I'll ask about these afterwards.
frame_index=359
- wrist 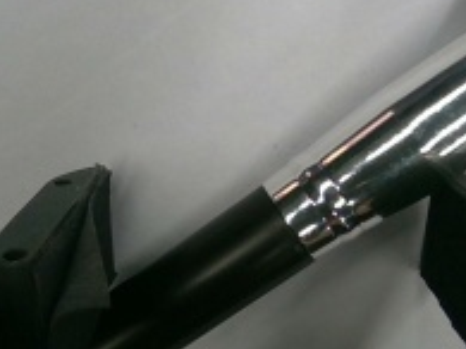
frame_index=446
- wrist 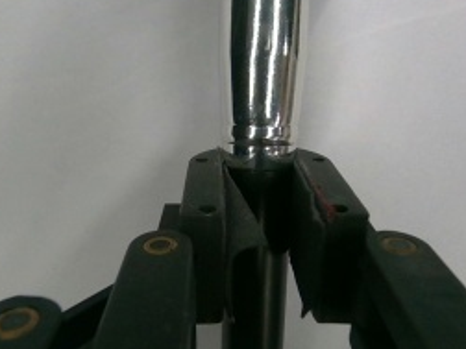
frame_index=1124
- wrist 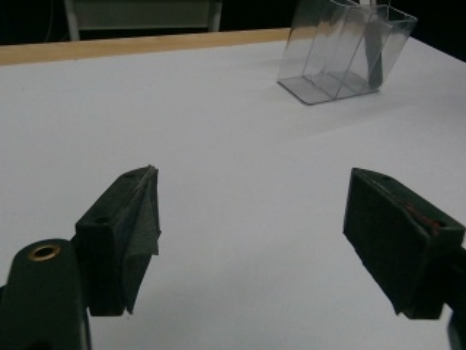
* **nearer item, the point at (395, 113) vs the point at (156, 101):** the point at (156, 101)
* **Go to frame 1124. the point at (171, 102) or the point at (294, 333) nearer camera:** the point at (294, 333)
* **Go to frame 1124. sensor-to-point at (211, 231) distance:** 20.4 centimetres
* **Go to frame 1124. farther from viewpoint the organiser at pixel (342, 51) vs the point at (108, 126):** the organiser at pixel (342, 51)
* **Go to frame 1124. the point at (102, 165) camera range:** 23.0 centimetres
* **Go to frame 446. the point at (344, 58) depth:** 11.9 centimetres
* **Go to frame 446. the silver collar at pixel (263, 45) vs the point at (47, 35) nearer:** the silver collar at pixel (263, 45)
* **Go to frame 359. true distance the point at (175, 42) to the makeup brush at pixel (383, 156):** 4.5 centimetres
